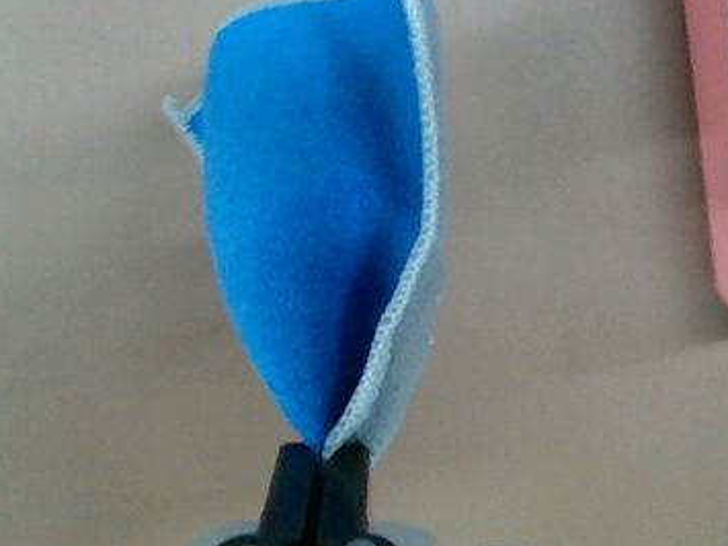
Operator: Depth to pixel column 11, row 284, please. A rough figure will do. Tell me briefly.
Robot: 590 millimeters, roughly.
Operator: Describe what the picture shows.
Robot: A black gripper holds a blue cloth with pale stitched edging above a plain beige-brown surface, with part of a pink object at the right edge.
Operator: How far away does pixel column 197, row 308 sit from the point where this was shot? A rough figure will do. Tell me briefly.
Robot: Estimated at 593 millimeters.
Operator: For this photo, is the cloth located at column 329, row 232 or pixel column 107, row 204 closer to the camera? Tell me briefly.
Robot: It's the cloth located at column 329, row 232.
Operator: Based on this photo, what's the distance between pixel column 480, row 177 and the cloth located at column 329, row 232? A rough figure will do. Tell me briefly.
Robot: Close to 403 millimeters.
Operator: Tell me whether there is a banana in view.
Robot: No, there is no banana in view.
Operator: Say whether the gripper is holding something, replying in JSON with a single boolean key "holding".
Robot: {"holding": true}
